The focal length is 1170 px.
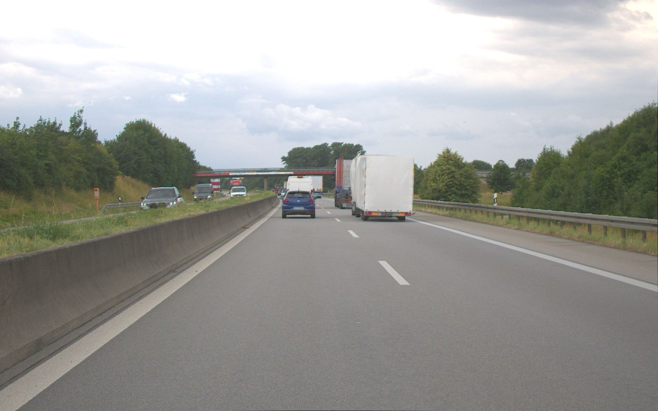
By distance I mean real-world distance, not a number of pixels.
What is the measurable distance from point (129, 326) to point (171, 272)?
6.90 metres

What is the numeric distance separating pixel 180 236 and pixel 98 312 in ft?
31.2

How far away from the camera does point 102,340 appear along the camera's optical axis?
37.7ft

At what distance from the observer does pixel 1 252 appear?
41.3ft

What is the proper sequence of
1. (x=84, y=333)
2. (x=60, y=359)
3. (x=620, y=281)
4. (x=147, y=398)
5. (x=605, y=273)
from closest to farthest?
(x=147, y=398) → (x=60, y=359) → (x=84, y=333) → (x=620, y=281) → (x=605, y=273)

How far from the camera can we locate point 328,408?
26.4ft

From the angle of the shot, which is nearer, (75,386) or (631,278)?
(75,386)

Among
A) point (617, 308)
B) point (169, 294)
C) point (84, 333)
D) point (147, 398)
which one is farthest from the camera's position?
point (169, 294)

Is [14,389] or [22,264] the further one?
[22,264]

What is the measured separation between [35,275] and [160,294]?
517 cm

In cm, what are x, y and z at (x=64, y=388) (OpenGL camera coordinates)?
(-194, -138, -870)

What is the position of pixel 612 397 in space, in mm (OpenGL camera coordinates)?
(2078, -1421, -8546)

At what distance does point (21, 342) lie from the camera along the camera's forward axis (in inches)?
394

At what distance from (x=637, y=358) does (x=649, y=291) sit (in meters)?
6.97

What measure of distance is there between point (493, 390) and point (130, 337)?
4.31 m

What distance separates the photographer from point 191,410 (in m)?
7.97

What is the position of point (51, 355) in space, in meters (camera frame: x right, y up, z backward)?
(-2.45, -1.36, -10.45)

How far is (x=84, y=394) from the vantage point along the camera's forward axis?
865 centimetres

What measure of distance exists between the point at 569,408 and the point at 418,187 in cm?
4456

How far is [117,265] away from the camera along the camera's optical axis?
51.0ft

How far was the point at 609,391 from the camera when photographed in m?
8.75

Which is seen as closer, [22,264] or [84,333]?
[22,264]

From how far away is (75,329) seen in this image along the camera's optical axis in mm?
11957
